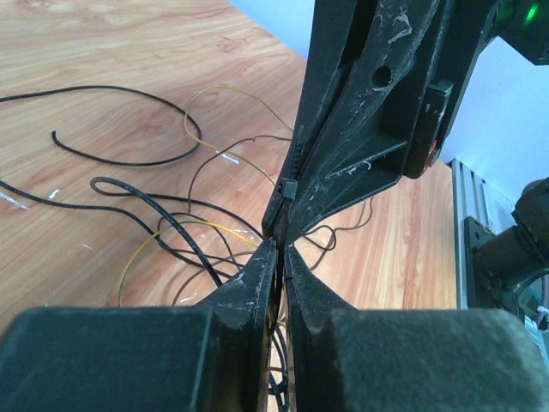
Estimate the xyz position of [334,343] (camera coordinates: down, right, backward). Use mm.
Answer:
(14, 6, -34)

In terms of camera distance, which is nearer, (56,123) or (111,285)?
(111,285)

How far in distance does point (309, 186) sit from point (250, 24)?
1.866 ft

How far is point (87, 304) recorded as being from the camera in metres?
0.195

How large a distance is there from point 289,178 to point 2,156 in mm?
212

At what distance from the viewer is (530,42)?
159 mm

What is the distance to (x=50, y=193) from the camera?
22.6 cm

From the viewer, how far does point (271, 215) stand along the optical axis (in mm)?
145

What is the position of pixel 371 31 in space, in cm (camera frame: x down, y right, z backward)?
(-6.5, 3.3, -12.2)

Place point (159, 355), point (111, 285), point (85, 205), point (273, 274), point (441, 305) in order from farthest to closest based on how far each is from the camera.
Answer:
point (441, 305), point (85, 205), point (111, 285), point (273, 274), point (159, 355)

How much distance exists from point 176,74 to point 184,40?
91 millimetres

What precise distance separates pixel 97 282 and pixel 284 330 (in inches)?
5.09

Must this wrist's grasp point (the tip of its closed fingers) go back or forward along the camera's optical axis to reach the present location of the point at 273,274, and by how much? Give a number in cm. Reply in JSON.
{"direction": "back", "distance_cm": 3.7}

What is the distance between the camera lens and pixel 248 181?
1.088ft

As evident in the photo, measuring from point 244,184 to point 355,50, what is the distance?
209mm

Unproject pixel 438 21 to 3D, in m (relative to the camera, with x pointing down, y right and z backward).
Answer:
(-0.069, 0.058, -0.121)

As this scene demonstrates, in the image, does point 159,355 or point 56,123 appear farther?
point 56,123

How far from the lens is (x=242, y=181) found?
0.328 m

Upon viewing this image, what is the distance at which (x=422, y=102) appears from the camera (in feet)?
0.486

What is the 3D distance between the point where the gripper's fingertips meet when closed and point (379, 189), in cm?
6.4

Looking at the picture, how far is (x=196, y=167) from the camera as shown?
30.8cm

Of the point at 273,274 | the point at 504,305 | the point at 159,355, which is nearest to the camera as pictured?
the point at 159,355

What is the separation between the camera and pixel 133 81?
34.2 cm

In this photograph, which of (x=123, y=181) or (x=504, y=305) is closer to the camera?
(x=123, y=181)

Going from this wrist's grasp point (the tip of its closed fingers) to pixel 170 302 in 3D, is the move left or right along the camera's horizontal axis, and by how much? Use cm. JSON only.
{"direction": "left", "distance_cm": 7.1}

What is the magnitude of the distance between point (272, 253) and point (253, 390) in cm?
6.4

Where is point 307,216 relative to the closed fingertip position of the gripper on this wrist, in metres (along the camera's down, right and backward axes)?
(-0.015, 0.013, -0.001)
